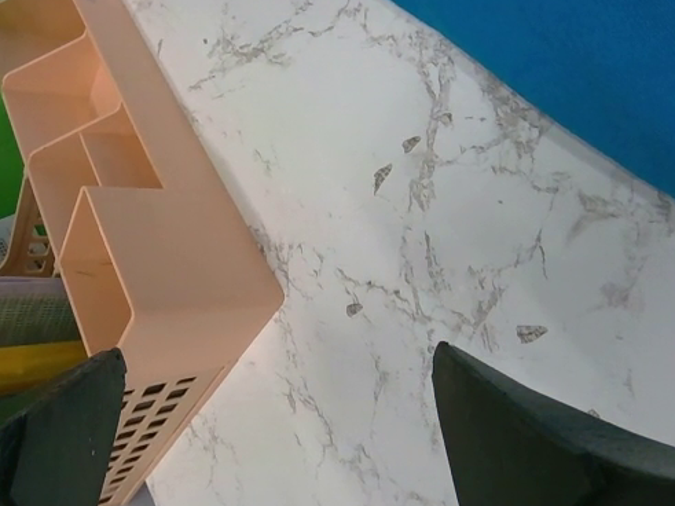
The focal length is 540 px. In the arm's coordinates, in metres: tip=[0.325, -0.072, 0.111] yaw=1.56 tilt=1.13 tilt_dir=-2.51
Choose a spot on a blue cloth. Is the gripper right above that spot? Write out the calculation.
Blue cloth: at (602, 41)
Spot straight below the gripper: (476, 329)
Gap right in the image ~ 0.046 m
Gap up in the image ~ 0.094 m
Image right, in the arm's axes = (cos(yaw), sin(yaw)) = (cos(1.56), sin(1.56)) = (0.011, 1.000)
Image up, in the arm's axes = (-sin(yaw), cos(yaw)) = (-1.000, 0.011)
Move = gap right * image right + gap up * image up = 0.046 * (0.011, 1.000) + 0.094 * (-1.000, 0.011) = (-0.093, 0.047) m
New position = tip + move = (0.325, -0.072) + (-0.093, 0.047) = (0.232, -0.025) m
Distance to move = sqrt((-0.093)**2 + 0.047**2) = 0.104 m
Lined up (within 0.02 m)? 0.104 >= 0.02, so no
